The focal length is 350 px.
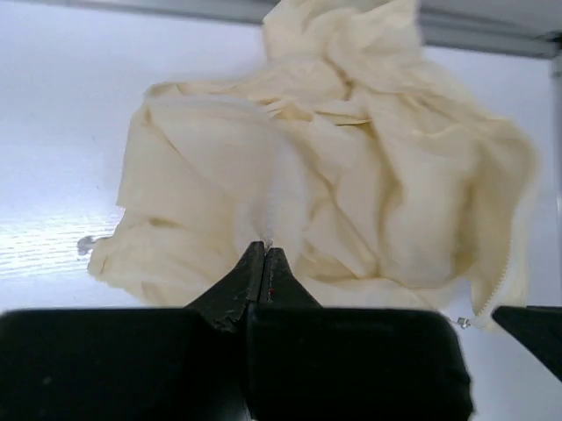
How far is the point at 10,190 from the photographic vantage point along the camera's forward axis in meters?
0.303

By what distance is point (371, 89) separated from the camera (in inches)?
13.56

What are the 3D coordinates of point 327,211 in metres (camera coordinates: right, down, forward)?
(0.045, -0.002, 0.338)

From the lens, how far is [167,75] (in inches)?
13.56

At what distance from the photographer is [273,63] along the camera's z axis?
1.131ft

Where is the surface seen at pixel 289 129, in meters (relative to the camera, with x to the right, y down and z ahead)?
(0.008, -0.078, 0.320)

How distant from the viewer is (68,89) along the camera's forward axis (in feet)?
1.035

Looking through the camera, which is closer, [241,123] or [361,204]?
[241,123]

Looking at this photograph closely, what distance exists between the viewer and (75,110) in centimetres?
31.8

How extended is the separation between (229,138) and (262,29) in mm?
156

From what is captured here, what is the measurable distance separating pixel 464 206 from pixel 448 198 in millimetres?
24

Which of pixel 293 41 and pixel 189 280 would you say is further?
pixel 293 41

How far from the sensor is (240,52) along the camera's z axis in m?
0.369

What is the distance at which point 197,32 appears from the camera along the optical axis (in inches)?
13.91

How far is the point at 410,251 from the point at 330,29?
0.237 metres

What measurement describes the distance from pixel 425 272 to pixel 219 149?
0.234 metres

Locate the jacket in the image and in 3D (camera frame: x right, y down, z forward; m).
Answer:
(351, 175), at (0.069, -0.037, 0.337)

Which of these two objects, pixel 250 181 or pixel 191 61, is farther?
pixel 191 61
